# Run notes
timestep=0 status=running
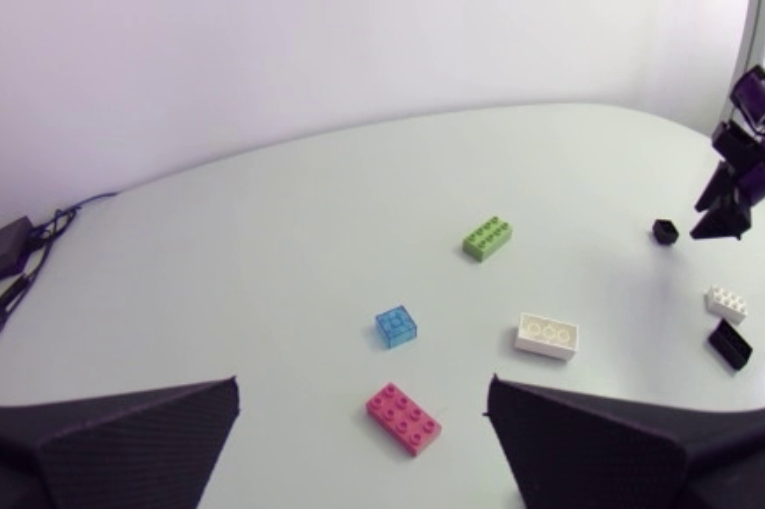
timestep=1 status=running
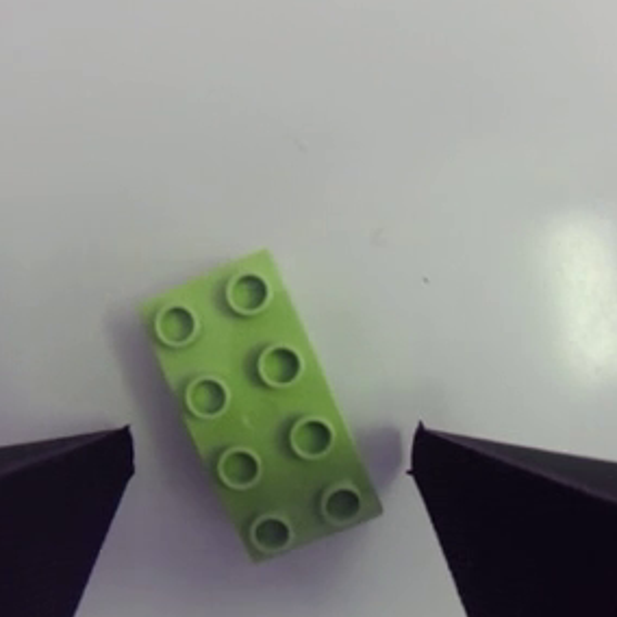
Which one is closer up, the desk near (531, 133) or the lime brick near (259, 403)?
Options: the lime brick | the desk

the lime brick

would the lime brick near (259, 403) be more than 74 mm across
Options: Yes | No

No

